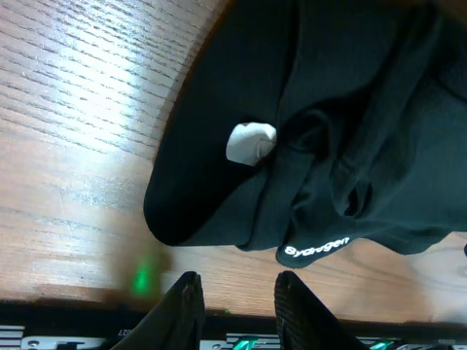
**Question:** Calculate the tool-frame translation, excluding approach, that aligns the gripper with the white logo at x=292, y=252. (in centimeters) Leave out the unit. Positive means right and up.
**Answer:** 3.6, -6.8

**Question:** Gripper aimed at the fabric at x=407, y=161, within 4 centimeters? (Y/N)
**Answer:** N

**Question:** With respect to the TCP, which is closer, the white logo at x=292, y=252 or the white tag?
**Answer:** white tag

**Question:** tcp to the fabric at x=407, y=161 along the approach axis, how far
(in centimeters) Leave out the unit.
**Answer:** 8.5

